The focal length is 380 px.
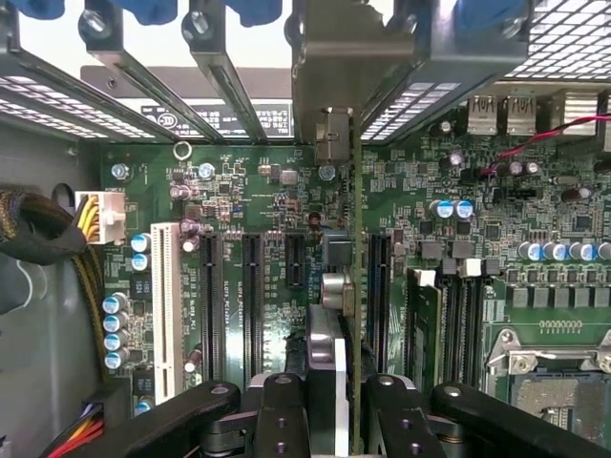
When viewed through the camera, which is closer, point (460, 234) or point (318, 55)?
point (318, 55)

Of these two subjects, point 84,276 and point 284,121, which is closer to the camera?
point 284,121

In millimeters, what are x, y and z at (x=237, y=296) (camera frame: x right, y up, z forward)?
(-33, -31, 186)

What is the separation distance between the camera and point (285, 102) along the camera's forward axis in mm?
117

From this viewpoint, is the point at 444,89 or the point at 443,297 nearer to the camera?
the point at 444,89

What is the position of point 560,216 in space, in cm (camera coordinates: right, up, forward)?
(12.8, 0.9, 18.6)

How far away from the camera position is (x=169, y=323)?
0.576 ft

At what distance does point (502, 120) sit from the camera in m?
0.169

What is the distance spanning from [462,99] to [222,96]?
0.223 feet

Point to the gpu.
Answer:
(341,238)

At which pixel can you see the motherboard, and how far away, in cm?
[239,181], 18.2 cm

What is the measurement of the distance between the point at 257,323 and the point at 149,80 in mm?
126

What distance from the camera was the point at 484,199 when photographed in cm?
18.4

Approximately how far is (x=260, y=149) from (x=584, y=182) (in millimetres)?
162

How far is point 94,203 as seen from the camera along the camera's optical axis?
0.158 metres

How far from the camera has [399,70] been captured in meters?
0.084

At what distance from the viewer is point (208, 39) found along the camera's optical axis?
74 mm

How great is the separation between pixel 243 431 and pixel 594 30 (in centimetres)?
14.2

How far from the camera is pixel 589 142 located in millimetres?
162
